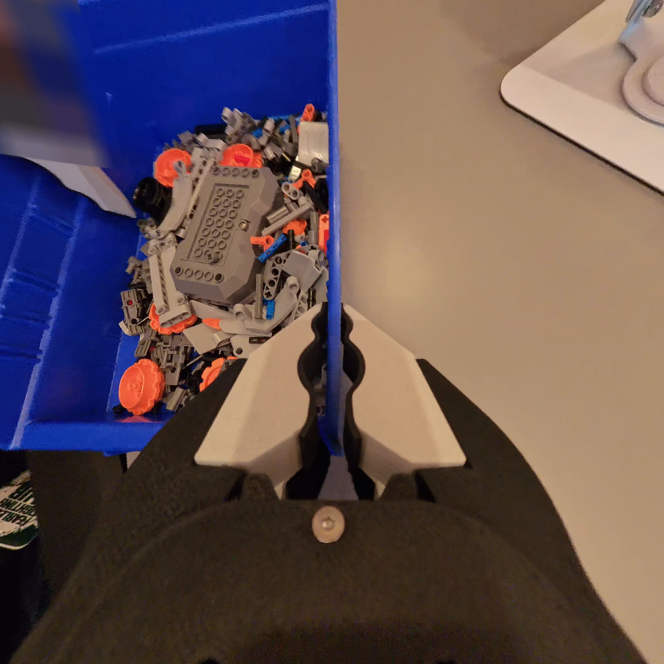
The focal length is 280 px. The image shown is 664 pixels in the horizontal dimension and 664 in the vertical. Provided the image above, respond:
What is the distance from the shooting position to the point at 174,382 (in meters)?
0.204

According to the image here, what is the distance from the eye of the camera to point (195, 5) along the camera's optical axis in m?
0.190

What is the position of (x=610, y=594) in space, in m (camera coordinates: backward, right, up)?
(-0.140, 0.140, -0.132)

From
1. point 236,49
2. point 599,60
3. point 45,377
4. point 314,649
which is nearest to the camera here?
point 314,649

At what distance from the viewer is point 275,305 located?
190mm

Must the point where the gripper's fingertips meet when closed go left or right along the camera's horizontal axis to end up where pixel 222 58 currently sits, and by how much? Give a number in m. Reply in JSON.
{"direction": "left", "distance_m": 0.085}

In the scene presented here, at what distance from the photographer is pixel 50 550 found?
0.188 meters

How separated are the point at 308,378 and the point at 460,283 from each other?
0.499 ft

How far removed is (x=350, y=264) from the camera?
0.227 meters

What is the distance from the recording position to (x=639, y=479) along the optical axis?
0.151 metres

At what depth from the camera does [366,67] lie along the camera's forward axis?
0.293 meters

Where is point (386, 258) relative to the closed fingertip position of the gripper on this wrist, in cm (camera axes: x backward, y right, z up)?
(-6.9, 4.3, 4.4)

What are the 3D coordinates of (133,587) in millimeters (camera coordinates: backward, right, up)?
(-42, -30, -39)

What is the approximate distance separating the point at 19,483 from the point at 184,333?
0.258 metres

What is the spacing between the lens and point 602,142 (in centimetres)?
21.1

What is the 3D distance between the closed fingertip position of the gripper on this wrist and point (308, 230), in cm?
8.4

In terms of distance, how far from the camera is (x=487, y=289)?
0.652 ft

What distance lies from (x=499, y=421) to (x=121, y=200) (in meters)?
0.317

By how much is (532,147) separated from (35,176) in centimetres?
36.3

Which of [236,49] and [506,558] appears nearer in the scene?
[506,558]

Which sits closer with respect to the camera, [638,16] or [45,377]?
[45,377]

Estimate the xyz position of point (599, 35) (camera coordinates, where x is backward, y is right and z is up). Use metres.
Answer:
(-0.241, 0.231, 0.256)

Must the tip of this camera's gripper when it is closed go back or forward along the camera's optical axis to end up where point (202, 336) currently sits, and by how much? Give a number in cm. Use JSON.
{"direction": "forward", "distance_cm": 5.0}

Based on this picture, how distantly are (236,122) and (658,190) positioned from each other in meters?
0.326

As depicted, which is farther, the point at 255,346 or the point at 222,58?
the point at 222,58

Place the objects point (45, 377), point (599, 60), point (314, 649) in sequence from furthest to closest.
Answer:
point (599, 60)
point (45, 377)
point (314, 649)

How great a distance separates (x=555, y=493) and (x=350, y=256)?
0.202 m
